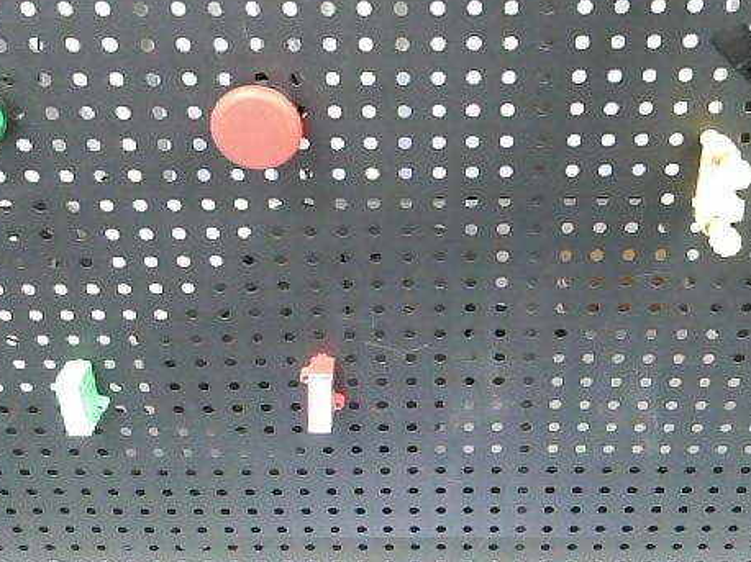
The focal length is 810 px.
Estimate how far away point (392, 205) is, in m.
0.39
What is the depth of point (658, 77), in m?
0.36
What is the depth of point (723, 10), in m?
0.35
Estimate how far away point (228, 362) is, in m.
0.43
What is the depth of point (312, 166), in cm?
37.9
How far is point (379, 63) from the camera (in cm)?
35.7
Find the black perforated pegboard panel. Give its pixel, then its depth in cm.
(386, 212), 39.2 cm
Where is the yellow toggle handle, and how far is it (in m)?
(727, 171), 0.344 m
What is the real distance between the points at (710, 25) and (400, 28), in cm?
13.5
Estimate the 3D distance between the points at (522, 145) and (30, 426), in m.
0.32
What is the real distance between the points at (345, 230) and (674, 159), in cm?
16.1
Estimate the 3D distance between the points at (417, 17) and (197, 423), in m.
0.26
